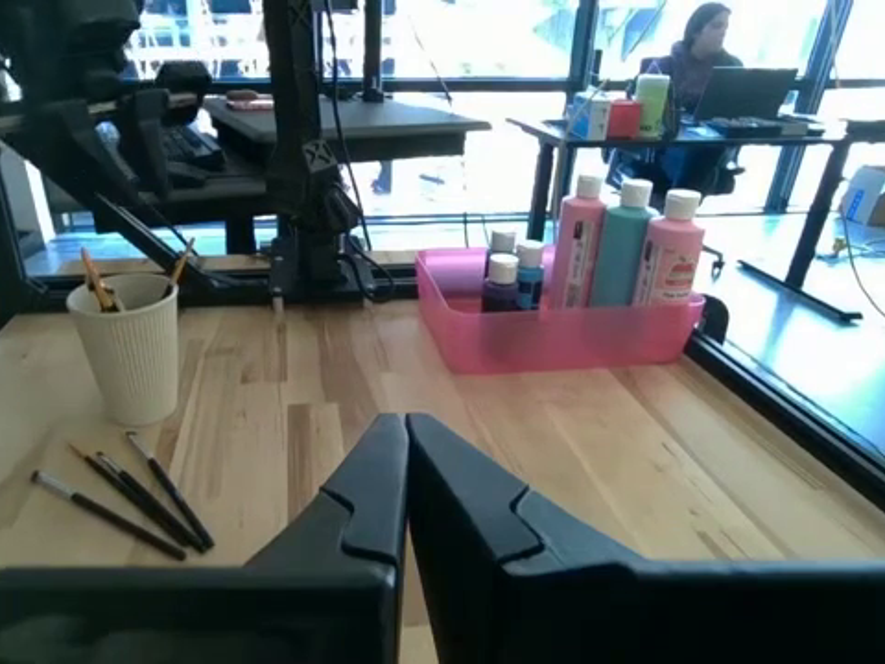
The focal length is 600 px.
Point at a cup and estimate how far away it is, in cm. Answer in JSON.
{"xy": [129, 342], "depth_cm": 45.0}
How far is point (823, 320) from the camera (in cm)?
256.8
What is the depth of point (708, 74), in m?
2.419
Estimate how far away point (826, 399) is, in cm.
202.4
